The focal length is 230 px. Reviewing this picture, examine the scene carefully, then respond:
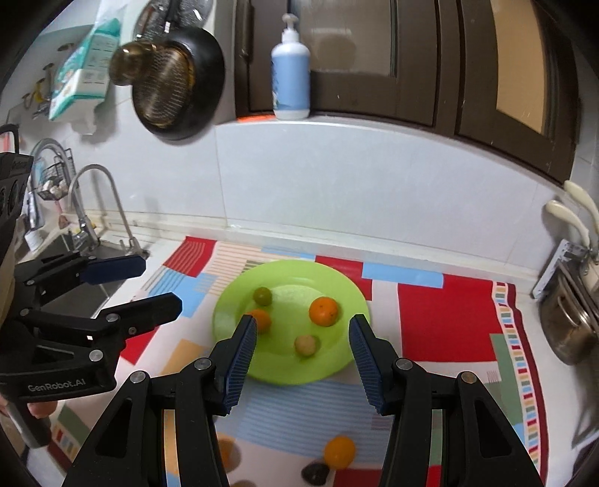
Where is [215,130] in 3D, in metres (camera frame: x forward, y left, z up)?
(0.328, 0.148, 0.216)

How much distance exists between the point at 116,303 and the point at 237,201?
0.310m

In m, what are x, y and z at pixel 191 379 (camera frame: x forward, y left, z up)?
(0.065, 0.038, -0.042)

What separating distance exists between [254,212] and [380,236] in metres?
0.232

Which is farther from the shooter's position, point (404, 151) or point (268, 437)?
point (404, 151)

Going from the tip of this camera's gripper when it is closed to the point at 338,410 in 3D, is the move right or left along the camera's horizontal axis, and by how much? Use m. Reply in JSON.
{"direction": "right", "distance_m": 0.039}

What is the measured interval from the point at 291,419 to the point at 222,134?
42.1cm

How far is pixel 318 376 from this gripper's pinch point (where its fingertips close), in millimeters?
145

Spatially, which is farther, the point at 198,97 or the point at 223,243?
the point at 223,243

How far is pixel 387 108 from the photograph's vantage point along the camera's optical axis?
0.304 metres

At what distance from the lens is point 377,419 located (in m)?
0.203

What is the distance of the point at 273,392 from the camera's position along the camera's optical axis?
0.233 metres

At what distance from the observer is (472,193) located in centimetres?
28.9

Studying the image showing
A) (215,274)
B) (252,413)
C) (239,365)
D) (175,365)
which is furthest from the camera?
(215,274)

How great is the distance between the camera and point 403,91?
0.279 meters

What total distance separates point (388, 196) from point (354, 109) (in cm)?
15.8

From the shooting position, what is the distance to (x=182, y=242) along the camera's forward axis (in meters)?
0.446

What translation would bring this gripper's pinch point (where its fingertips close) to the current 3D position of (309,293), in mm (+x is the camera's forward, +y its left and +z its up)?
(224, -9, -19)

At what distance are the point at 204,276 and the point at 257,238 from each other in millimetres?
121

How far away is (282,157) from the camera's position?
338 millimetres

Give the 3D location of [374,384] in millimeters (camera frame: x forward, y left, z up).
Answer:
(75, -27, -48)

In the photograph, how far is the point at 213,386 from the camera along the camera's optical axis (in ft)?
0.224

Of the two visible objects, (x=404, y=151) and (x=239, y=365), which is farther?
(x=404, y=151)

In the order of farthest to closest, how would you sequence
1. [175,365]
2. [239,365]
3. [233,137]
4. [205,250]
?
[205,250] → [233,137] → [175,365] → [239,365]

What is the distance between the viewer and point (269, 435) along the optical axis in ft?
0.625

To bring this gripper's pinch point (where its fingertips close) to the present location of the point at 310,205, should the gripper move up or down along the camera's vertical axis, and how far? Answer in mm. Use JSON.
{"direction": "up", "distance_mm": 124}

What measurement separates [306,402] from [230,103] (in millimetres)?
480
